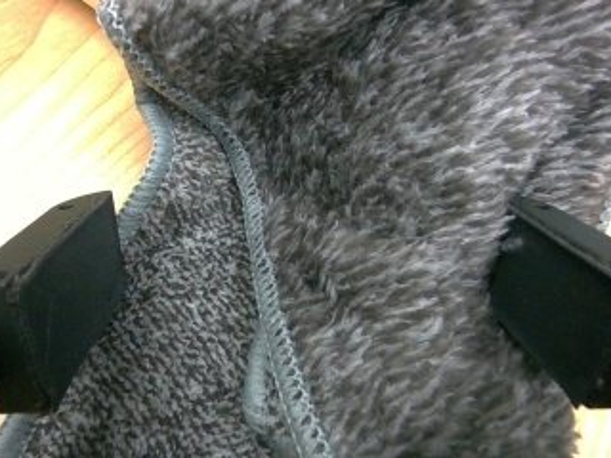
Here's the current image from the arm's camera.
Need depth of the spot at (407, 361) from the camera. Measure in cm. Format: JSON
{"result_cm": 7}
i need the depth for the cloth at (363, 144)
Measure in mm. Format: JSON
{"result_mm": 82}
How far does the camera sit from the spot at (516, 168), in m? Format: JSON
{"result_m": 0.08}
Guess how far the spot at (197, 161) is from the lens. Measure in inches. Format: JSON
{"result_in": 4}
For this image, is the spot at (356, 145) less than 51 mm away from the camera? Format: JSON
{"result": false}
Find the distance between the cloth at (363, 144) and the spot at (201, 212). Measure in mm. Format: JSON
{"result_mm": 39}
